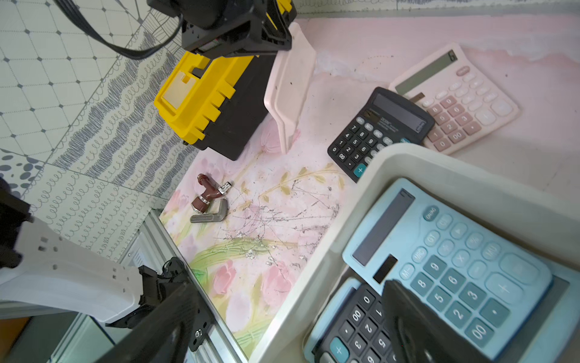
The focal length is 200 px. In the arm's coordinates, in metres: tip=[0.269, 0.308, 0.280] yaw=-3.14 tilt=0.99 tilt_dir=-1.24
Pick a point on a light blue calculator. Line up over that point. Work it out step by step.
Light blue calculator: pixel (455, 270)
Spot straight below the gripper: (359, 287)
Gap right in the picture ≈ 0.098 m
Gap up in the picture ≈ 0.016 m
Picture right, in the arm's axes = (cos(yaw), sin(yaw)) = (cos(-3.14), sin(-3.14)) = (-1.000, -0.002)
Picture up, in the arm's axes = (-sin(yaw), cos(yaw)) = (0.002, -1.000)
Move = gap right × picture right + gap up × picture up = 0.098 × (-1.000, -0.002) + 0.016 × (0.002, -1.000) = (-0.098, -0.016) m
Target = tip + move = (0.269, 0.308) + (-0.098, -0.016) = (0.171, 0.292) m
Distance to move = √((-0.098)² + (-0.016)²) = 0.099 m
Lined up before the move (within 0.02 m)? 0.099 ≥ 0.02, so no
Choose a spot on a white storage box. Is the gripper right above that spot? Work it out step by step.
White storage box: pixel (408, 160)
Spot straight below the gripper: (359, 287)
Gap right in the picture ≈ 0.077 m
Gap up in the picture ≈ 0.113 m
Picture right, in the arm's axes = (cos(yaw), sin(yaw)) = (cos(-3.14), sin(-3.14)) = (-1.000, -0.002)
Picture up, in the arm's axes = (-sin(yaw), cos(yaw)) = (0.002, -1.000)
Move = gap right × picture right + gap up × picture up = 0.077 × (-1.000, -0.002) + 0.113 × (0.002, -1.000) = (-0.077, -0.113) m
Target = tip + move = (0.269, 0.308) + (-0.077, -0.113) = (0.192, 0.195) m
Distance to move = √((-0.077)² + (-0.113)²) = 0.137 m
Lined up (within 0.02 m)? 0.137 ≥ 0.02, so no
